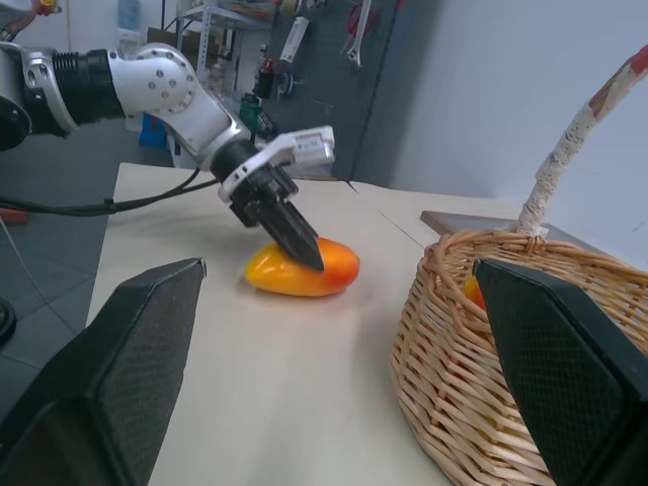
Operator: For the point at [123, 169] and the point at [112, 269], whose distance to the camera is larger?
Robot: the point at [123, 169]
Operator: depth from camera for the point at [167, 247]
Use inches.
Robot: about 15.8 inches
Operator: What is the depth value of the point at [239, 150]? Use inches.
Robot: about 14.1 inches
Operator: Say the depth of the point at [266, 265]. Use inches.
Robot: about 13.4 inches
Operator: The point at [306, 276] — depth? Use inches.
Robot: about 13.5 inches
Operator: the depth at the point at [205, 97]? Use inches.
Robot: about 13.8 inches
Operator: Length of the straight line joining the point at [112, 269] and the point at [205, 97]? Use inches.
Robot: about 6.8 inches
